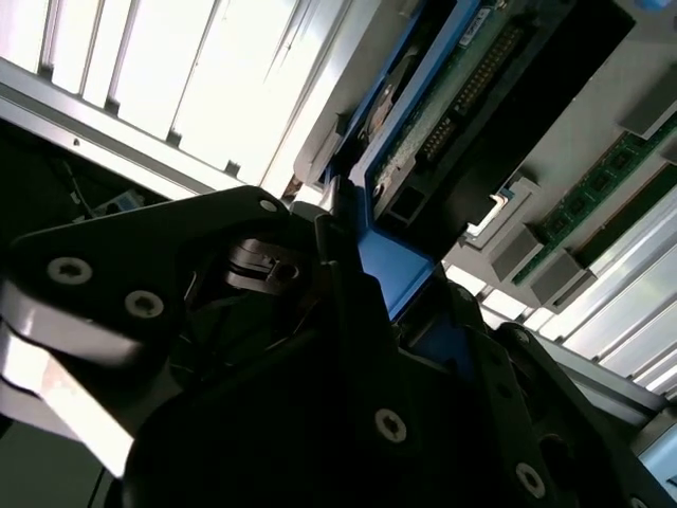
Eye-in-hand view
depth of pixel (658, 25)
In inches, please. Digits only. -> 8.4
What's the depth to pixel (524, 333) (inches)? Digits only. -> 4.9
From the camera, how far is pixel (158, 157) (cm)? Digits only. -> 26.8
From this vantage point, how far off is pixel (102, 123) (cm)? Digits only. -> 25.7
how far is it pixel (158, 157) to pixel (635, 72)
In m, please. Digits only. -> 0.283
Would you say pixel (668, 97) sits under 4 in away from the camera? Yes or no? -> no
